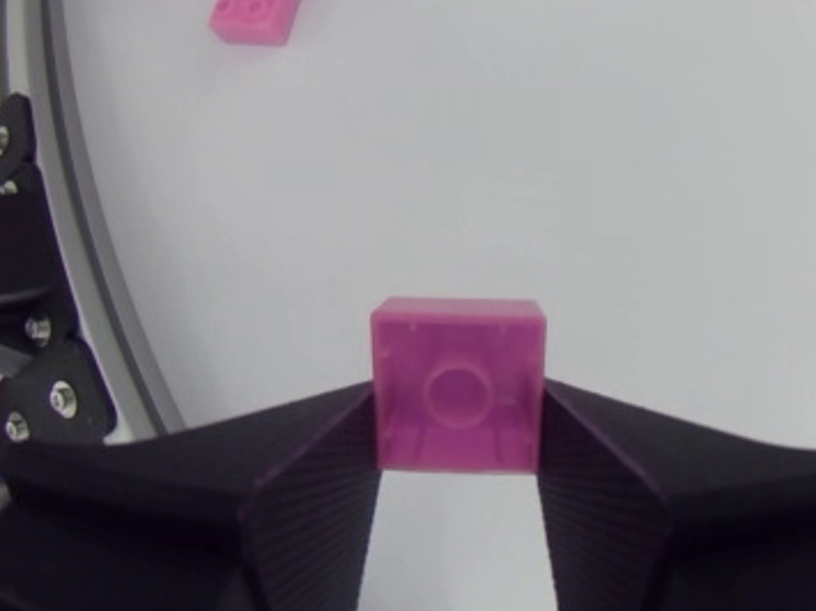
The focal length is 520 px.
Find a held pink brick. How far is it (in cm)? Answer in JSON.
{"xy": [456, 377], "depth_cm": 9.2}
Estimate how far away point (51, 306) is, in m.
0.15
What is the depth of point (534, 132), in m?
0.20
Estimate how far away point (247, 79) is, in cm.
20.5
